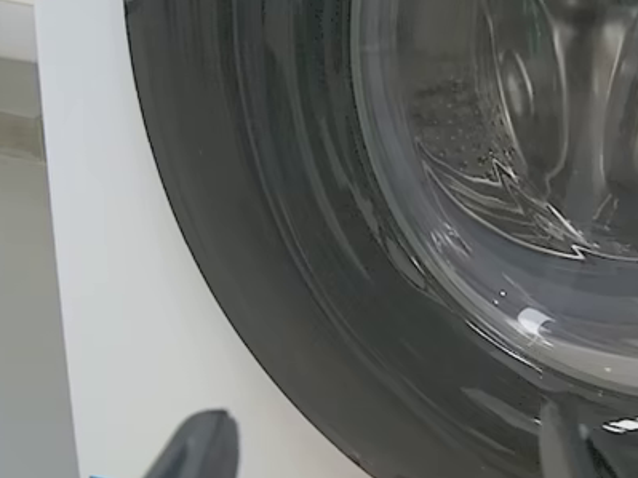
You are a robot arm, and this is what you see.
**As seen in the photo, which lies farther from the camera: pixel <93, 195> or pixel <256, 120>?**
Seen from the camera, of pixel <93, 195> and pixel <256, 120> the further one is pixel <93, 195>.

**Determine whether pixel <390, 111> is positioned at a distance of less than 230 millimetres from the camera. (Y/N)**
N.

**Looking at this photo, what's the depth of pixel <373, 42>?**
The depth of pixel <373, 42> is 377 millimetres.

**What's the z-distance of pixel <224, 170> from the camera?**
From the lens, pixel <224, 170> is about 389 millimetres away.

**From the camera, how far is pixel <40, 258>?**
The range from the camera to pixel <40, 258> is 1020 millimetres.

**depth from camera for pixel <184, 96>**
Seen from the camera, pixel <184, 96> lies at a depth of 374 millimetres.

